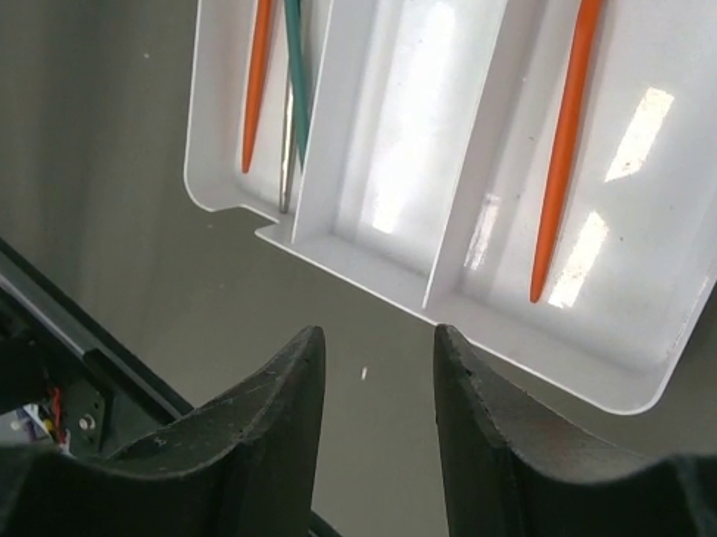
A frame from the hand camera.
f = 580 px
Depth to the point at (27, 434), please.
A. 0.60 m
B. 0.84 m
A
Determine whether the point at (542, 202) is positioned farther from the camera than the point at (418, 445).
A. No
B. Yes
A
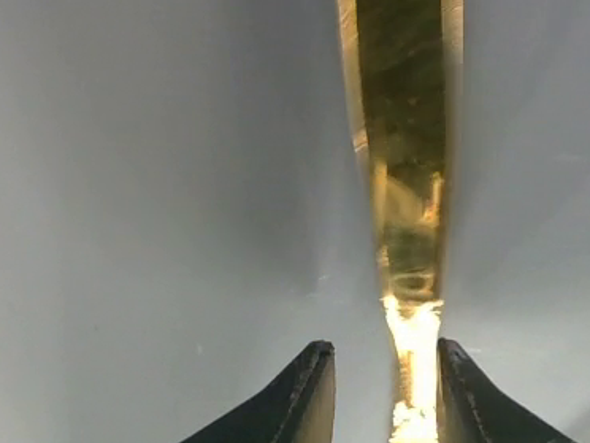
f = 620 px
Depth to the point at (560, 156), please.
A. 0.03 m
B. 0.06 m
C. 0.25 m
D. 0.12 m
D
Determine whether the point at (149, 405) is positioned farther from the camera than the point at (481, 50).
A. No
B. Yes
B
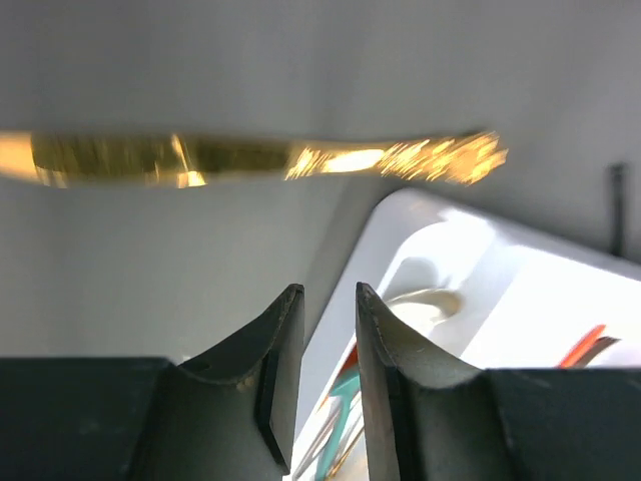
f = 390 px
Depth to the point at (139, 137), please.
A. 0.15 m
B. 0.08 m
A
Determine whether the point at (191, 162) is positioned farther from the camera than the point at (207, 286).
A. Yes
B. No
B
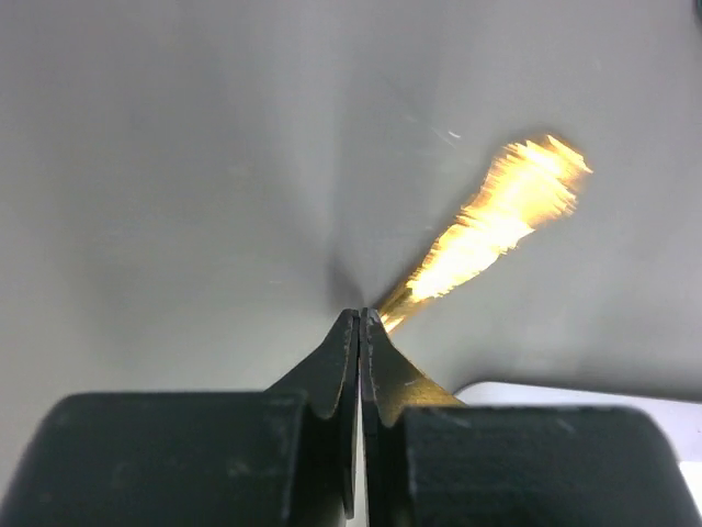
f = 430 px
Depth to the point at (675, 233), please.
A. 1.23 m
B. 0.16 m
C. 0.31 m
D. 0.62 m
B
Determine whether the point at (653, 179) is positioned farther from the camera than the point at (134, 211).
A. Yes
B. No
A
